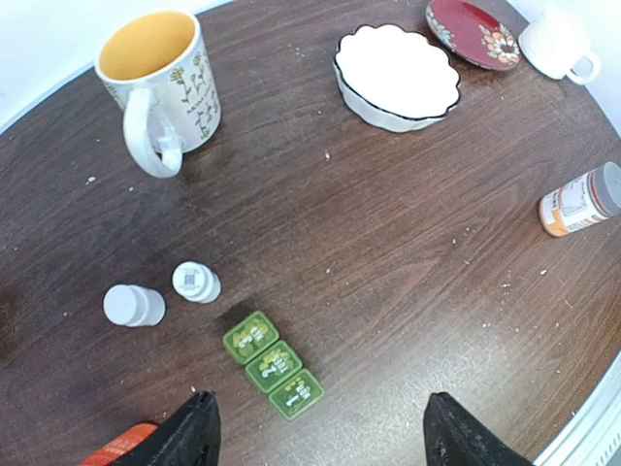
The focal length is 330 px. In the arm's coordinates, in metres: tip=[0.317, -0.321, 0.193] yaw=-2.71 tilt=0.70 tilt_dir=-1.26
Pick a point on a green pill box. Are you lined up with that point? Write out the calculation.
Green pill box: at (248, 339)
Spot straight below the gripper: (302, 363)
Error right in the image ≈ -0.042 m
Error up in the image ≈ 0.018 m
Image right, in the arm's axes = (cos(yaw), sin(yaw)) = (cos(-2.71), sin(-2.71)) = (-0.908, -0.418)
Image up, in the arm's axes = (-sin(yaw), cos(yaw)) = (0.418, -0.908)
Move = error right × image right + error up × image up = -0.042 × (-0.908, -0.418) + 0.018 × (0.418, -0.908) = (0.046, 0.001) m
Target = tip + move = (0.317, -0.321) + (0.046, 0.001) = (0.363, -0.320) m
Distance to move = √(0.046² + 0.001²) = 0.046 m
Lined up (within 0.02 m)? 0.046 ≥ 0.02, so no
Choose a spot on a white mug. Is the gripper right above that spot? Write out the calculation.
White mug: at (151, 65)
Spot straight below the gripper: (302, 363)
Error right in the image ≈ -0.147 m
Error up in the image ≈ 0.247 m
Image right, in the arm's axes = (cos(yaw), sin(yaw)) = (cos(-2.71), sin(-2.71)) = (-0.908, -0.418)
Image up, in the arm's axes = (-sin(yaw), cos(yaw)) = (0.418, -0.908)
Move = error right × image right + error up × image up = -0.147 × (-0.908, -0.418) + 0.247 × (0.418, -0.908) = (0.237, -0.163) m
Target = tip + move = (0.317, -0.321) + (0.237, -0.163) = (0.554, -0.484) m
Distance to move = √(0.237² + (-0.163)²) = 0.288 m
Lined up (within 0.02 m)? 0.288 ≥ 0.02, so no
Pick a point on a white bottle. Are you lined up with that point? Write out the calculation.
White bottle: at (130, 305)
Spot straight below the gripper: (302, 363)
Error right in the image ≈ -0.129 m
Error up in the image ≈ 0.037 m
Image right, in the arm's axes = (cos(yaw), sin(yaw)) = (cos(-2.71), sin(-2.71)) = (-0.908, -0.418)
Image up, in the arm's axes = (-sin(yaw), cos(yaw)) = (0.418, -0.908)
Move = error right × image right + error up × image up = -0.129 × (-0.908, -0.418) + 0.037 × (0.418, -0.908) = (0.133, 0.020) m
Target = tip + move = (0.317, -0.321) + (0.133, 0.020) = (0.450, -0.301) m
Distance to move = √(0.133² + 0.020²) = 0.134 m
Lined up (within 0.02 m)? 0.134 ≥ 0.02, so no
